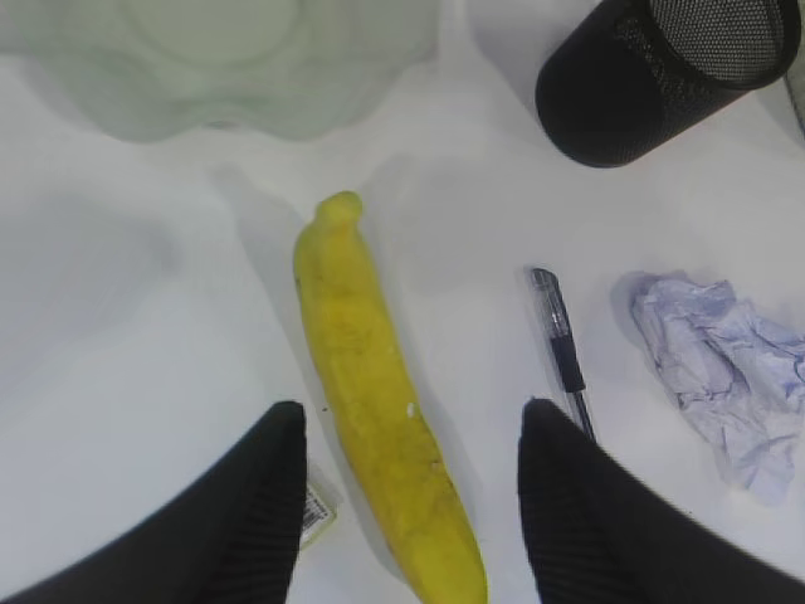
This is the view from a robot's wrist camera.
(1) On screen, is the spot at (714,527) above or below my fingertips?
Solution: below
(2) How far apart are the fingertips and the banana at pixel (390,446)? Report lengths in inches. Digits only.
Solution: 6.0
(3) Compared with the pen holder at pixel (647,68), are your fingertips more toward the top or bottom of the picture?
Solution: bottom
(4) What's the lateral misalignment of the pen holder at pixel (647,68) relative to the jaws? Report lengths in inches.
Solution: 4.0 right
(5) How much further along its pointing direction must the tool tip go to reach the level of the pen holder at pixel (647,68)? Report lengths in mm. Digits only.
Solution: 185
